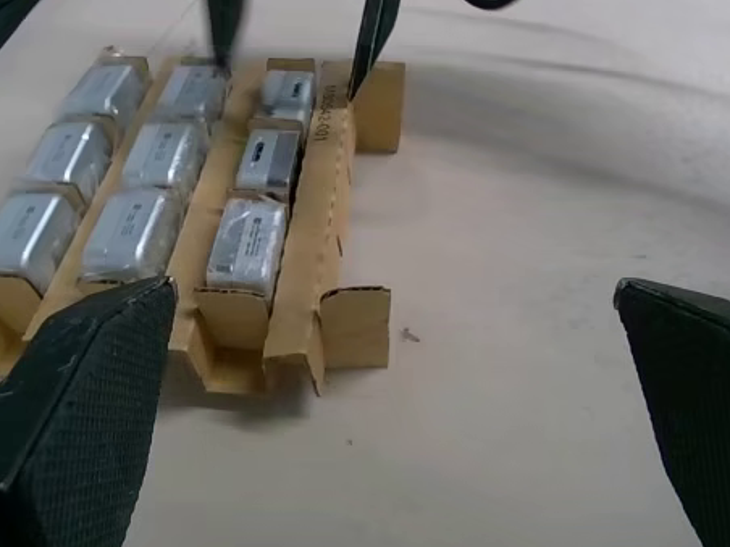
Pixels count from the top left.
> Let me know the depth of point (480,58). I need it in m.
Approximately 0.388 m.
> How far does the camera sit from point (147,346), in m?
Approximately 0.088 m.
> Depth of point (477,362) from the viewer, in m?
Approximately 0.250 m.
